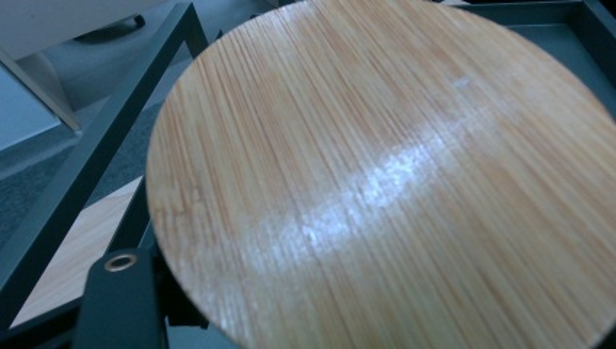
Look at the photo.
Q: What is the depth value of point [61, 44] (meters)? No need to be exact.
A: 1.9
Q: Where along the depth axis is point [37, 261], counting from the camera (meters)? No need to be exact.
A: 0.1
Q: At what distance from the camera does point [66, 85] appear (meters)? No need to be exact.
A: 1.6
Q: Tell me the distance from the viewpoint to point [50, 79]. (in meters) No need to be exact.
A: 1.5
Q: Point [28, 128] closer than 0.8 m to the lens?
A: No.
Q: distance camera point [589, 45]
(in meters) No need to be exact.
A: 0.2
